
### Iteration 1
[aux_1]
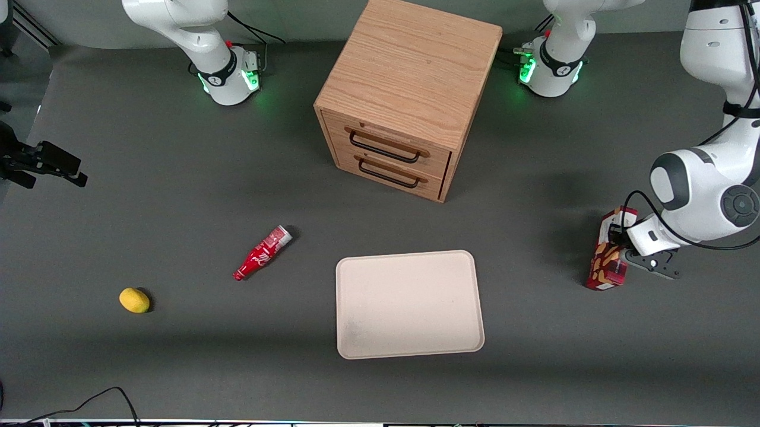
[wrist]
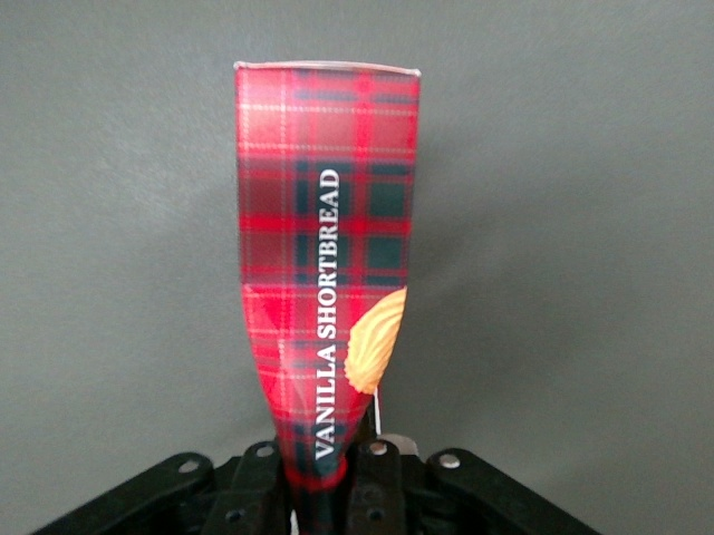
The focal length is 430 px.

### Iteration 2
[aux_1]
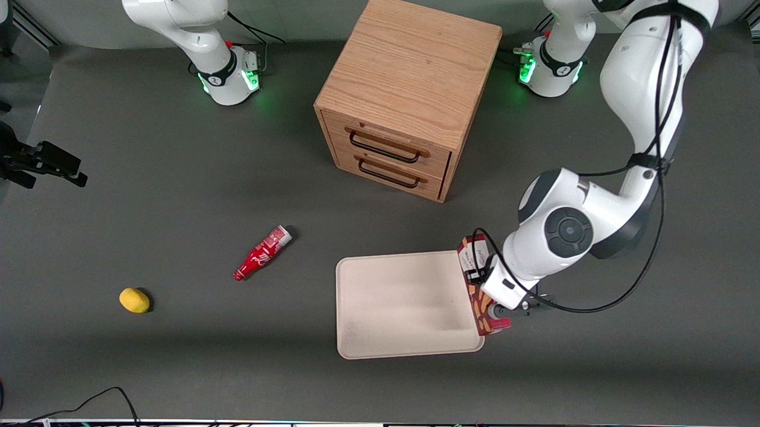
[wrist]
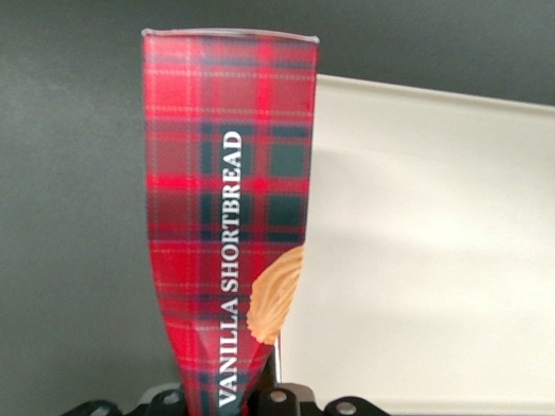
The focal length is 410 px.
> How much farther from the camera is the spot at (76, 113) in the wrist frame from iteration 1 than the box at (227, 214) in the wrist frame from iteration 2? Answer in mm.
101 mm
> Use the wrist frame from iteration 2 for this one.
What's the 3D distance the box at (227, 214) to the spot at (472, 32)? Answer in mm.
Approx. 325 mm
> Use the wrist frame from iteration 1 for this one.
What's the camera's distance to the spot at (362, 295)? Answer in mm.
Approx. 98 mm
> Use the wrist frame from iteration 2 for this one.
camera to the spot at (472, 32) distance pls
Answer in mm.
Approx. 337 mm
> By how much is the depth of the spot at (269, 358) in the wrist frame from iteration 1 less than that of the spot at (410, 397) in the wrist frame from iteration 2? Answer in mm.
259 mm
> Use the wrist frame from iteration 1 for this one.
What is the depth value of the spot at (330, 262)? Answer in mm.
Approx. 96 mm
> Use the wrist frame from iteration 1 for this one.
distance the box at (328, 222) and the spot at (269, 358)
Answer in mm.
Approx. 34 mm
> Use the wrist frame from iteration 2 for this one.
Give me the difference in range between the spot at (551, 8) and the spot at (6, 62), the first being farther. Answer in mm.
Approx. 65 mm
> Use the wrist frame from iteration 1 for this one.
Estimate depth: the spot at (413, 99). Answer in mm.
Approx. 90 mm
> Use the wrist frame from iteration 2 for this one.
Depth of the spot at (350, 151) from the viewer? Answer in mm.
Approx. 329 mm
